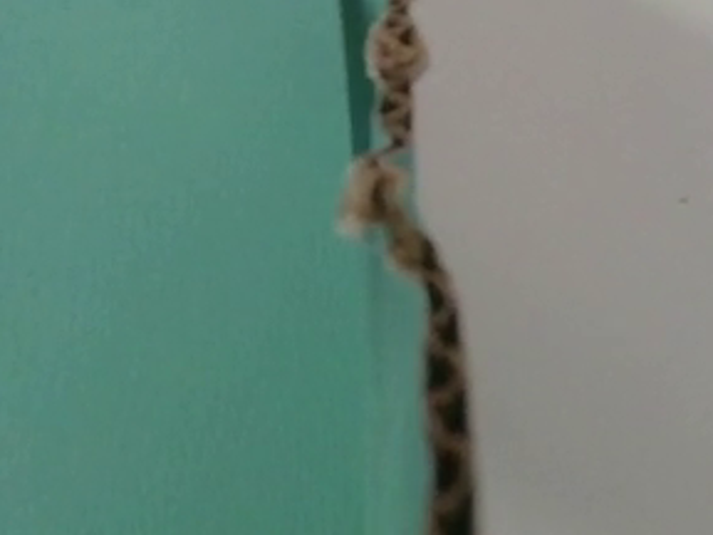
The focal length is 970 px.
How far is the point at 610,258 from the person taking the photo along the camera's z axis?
284 mm

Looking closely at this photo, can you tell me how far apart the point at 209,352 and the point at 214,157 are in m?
0.01

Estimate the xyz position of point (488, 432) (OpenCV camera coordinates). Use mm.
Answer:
(36, 45, 265)

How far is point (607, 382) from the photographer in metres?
0.27

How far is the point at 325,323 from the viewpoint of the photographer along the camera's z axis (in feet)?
0.23

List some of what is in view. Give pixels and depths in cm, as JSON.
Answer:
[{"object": "card", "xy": [95, 305], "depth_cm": 6.9}]

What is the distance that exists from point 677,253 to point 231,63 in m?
0.23

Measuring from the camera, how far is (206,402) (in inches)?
2.72

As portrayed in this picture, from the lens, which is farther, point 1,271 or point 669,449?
point 669,449

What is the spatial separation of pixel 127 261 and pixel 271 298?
1.1 centimetres

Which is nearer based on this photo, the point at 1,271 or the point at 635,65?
the point at 1,271

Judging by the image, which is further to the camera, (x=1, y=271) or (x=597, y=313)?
(x=597, y=313)

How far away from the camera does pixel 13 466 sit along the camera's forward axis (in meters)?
0.07

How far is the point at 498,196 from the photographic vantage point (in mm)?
296

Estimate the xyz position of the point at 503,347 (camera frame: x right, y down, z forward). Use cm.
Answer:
(4.2, 2.3, 27.5)

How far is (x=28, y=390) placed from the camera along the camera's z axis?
0.221ft

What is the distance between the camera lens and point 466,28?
32.4 cm

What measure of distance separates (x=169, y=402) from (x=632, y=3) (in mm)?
295
